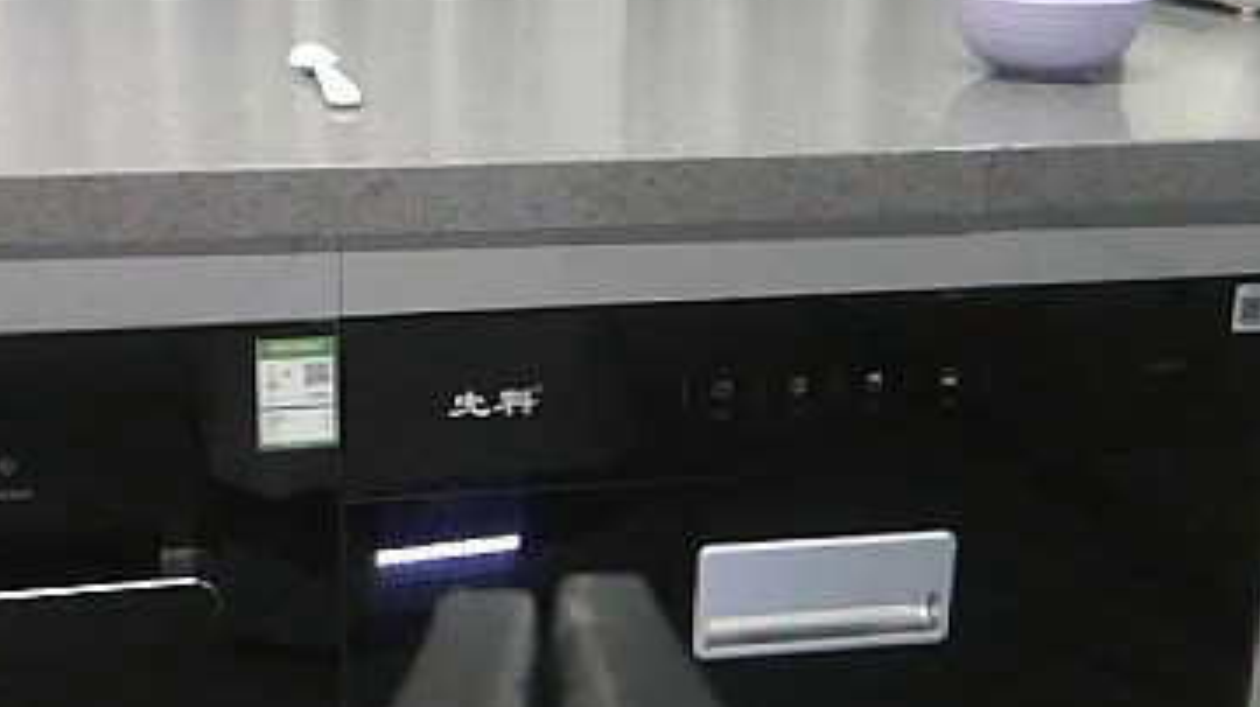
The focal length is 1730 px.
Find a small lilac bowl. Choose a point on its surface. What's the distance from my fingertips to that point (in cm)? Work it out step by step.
Where the fingertips would meet: pixel (537, 696), depth ~ 12.0 cm
Small lilac bowl: pixel (1034, 22), depth ~ 113.5 cm
Ahead = object depth - fingertip depth = 113.5 - 12.0 = 101.5 cm
Right of the fingertips ~ 32.6 cm
Down from the fingertips ~ -18.7 cm
Total distance = sqrt(ahead**2 + right**2 + down**2) = sqrt(101.5**2 + 32.6**2 + (-18.7)**2) = 108.2 cm
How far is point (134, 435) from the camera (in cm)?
93.8
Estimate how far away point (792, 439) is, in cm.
101.5
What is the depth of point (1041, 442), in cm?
104.7
